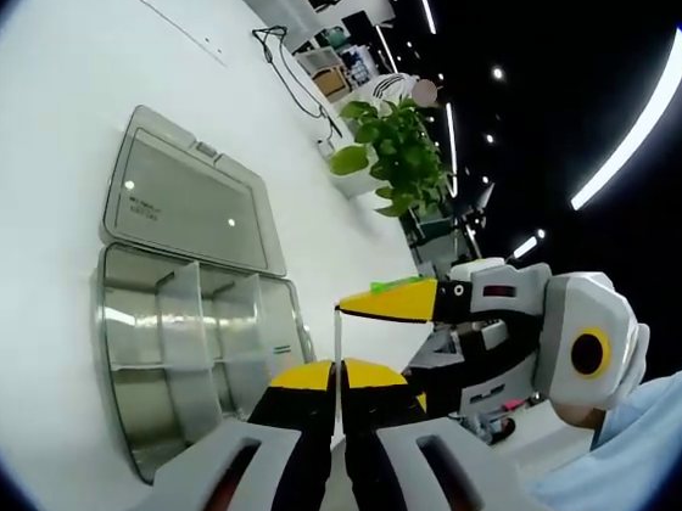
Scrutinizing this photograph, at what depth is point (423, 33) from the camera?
3371 mm

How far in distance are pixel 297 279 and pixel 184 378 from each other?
0.211 meters

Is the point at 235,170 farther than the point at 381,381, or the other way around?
the point at 235,170

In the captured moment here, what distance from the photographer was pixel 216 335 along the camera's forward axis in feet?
0.575

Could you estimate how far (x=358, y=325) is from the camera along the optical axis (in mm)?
444

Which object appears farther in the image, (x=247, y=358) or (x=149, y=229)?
(x=247, y=358)

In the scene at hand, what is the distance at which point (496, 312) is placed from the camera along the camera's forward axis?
121mm

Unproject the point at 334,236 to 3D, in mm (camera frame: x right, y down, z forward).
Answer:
(-13, -36, 493)

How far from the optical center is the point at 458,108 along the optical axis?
159.52 inches

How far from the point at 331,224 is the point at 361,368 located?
423 millimetres

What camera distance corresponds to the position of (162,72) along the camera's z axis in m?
0.177

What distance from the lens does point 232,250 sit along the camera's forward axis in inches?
7.54

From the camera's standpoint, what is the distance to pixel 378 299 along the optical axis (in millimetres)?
119

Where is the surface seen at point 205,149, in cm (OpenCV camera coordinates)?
(-11.8, -9.2, 18.7)

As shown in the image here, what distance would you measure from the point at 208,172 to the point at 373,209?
85.1cm

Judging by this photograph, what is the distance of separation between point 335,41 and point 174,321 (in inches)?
154.34

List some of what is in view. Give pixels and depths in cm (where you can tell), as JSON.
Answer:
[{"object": "box", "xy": [124, 320], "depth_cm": 11.0}, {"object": "thin clear divider", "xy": [335, 335]}]

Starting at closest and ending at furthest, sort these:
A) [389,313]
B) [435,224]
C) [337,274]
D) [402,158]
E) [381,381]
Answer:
[381,381]
[389,313]
[337,274]
[402,158]
[435,224]
